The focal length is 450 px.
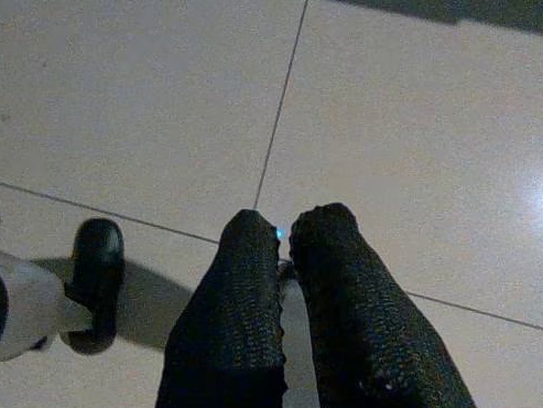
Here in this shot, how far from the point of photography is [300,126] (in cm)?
62.3

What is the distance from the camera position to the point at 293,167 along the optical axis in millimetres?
624

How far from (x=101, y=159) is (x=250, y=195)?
0.725 ft

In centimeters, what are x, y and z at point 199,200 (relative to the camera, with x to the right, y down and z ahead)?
(-10.2, -0.6, 62.7)

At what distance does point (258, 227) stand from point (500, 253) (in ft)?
2.06

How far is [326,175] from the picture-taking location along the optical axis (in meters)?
0.62

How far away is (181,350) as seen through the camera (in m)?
0.06

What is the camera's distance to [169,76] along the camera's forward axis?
2.068 feet

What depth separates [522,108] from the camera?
62.0 centimetres

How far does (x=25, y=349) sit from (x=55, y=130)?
1.128ft

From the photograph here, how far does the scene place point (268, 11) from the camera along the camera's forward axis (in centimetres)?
62.4

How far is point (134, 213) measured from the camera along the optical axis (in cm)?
63.0

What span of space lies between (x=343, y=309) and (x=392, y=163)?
1.900 feet

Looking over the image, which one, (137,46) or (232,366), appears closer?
(232,366)

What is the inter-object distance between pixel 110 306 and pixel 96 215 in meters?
0.13

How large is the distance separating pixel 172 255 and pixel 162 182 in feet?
0.34

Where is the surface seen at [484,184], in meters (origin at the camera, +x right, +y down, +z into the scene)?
(0.293, -0.027, 0.623)

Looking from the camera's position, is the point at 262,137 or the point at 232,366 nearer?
the point at 232,366

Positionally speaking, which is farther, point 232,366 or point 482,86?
point 482,86

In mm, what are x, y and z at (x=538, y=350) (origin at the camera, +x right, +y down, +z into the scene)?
(364, 199, 626)

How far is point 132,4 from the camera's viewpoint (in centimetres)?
63.3
